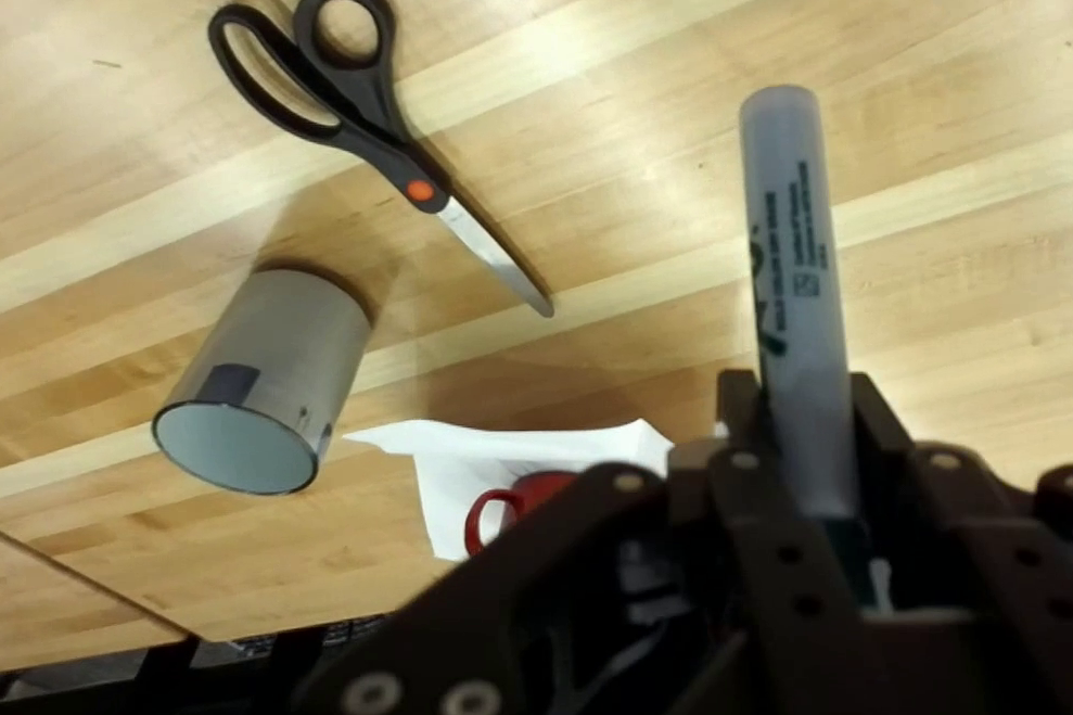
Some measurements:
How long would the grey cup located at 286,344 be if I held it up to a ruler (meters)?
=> Looks like 0.113 m.
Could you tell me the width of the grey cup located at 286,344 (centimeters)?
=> 6.9 cm
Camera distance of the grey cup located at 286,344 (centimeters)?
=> Maybe 37.0 cm.
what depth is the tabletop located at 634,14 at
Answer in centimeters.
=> Around 30.6 cm.
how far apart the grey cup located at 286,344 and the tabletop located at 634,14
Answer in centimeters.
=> roughly 21.7 cm
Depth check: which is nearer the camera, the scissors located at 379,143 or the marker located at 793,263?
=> The marker is closer to the camera.
